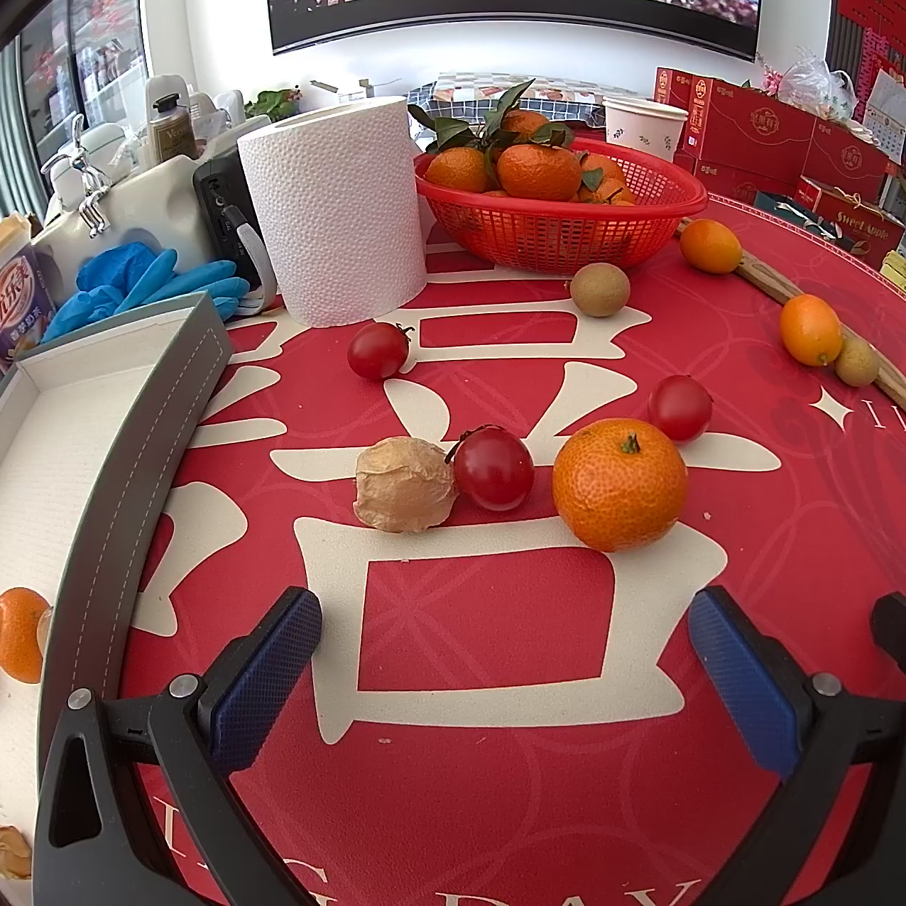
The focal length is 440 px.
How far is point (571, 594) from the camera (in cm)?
11.5
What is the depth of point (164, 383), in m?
0.12
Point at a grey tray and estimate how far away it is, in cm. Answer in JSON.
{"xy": [153, 438], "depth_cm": 11.7}
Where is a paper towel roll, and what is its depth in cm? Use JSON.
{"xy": [334, 211], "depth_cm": 14.3}
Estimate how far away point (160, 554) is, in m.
0.12
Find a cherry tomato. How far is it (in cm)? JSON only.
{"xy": [493, 468], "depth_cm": 11.6}
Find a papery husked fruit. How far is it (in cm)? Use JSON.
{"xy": [405, 484], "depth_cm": 11.1}
